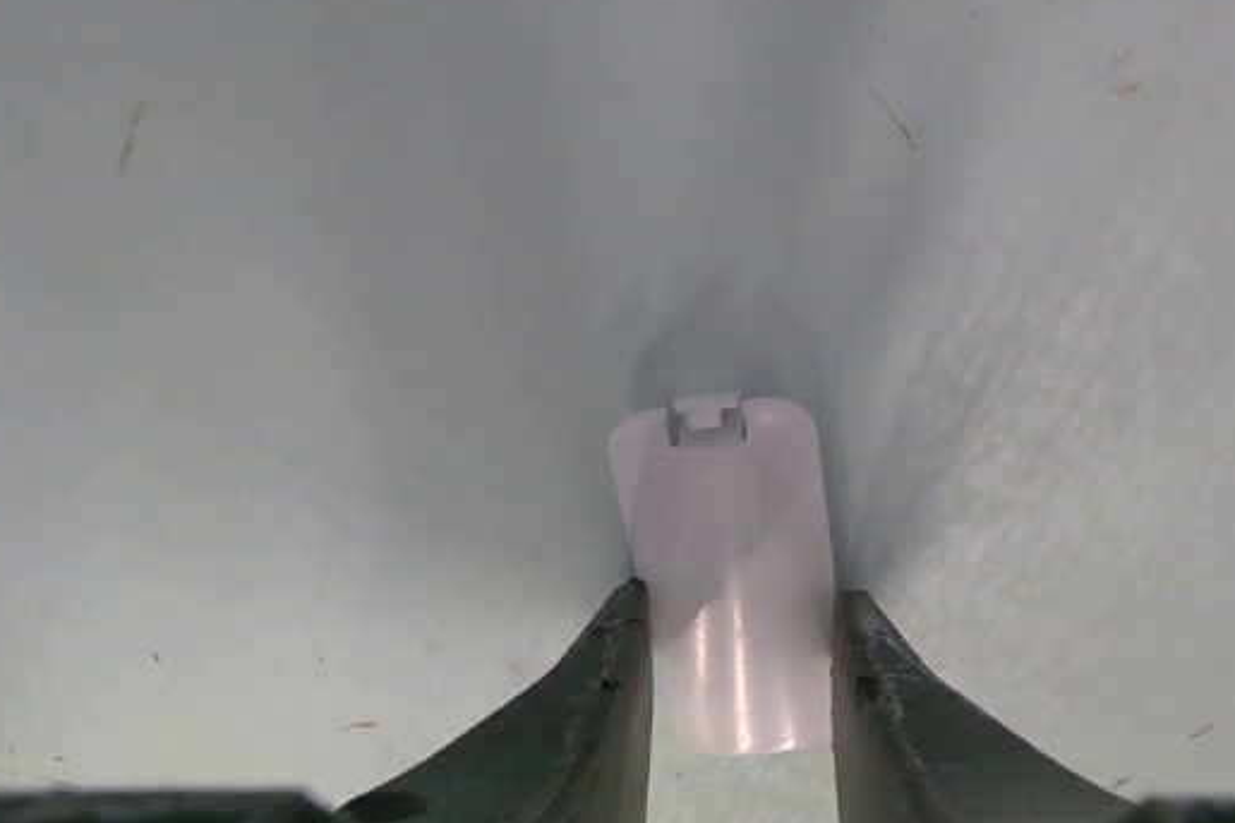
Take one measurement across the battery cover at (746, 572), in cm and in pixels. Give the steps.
Actual span ≈ 2.6 cm
Opposite edges: (648, 587), (833, 560)
Span in the image = √((833 − 648)² + (587 − 560)²) = 187 px
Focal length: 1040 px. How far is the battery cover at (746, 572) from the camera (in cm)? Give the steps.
Distance = focal length × actual span / span in the image = 1040 × 2.6 / 187 = 14.5 cm
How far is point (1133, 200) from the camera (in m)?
0.123
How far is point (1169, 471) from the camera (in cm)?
13.9
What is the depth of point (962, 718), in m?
0.096
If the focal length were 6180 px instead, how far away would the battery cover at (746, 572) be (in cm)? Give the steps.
Distance = focal length × actual span / span in the image = 6180 × 2.6 / 187 = 85.9 cm
